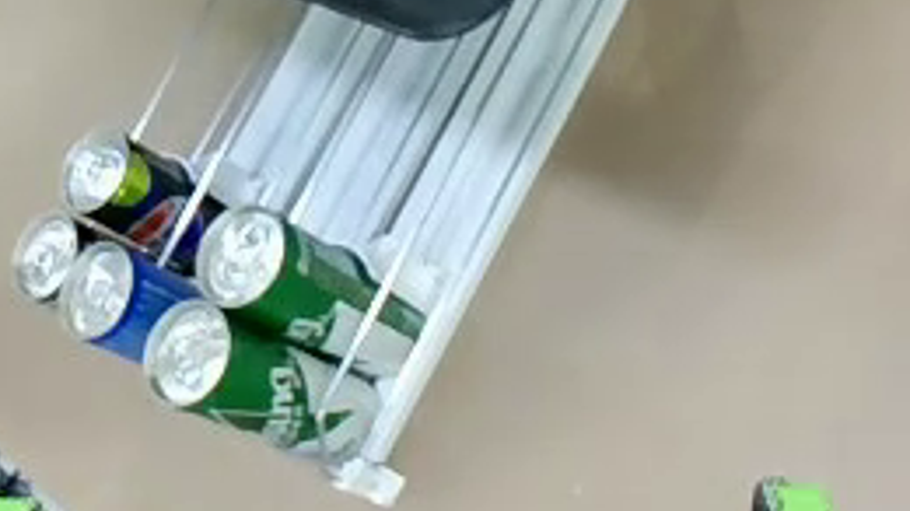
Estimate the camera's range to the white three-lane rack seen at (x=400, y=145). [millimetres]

Its depth is about 745 mm.

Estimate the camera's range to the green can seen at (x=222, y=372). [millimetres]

Its depth is about 568 mm.

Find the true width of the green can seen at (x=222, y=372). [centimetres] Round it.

Somewhere near 4 cm.

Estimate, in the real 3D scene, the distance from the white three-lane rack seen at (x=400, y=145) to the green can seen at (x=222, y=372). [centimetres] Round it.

About 22 cm apart.

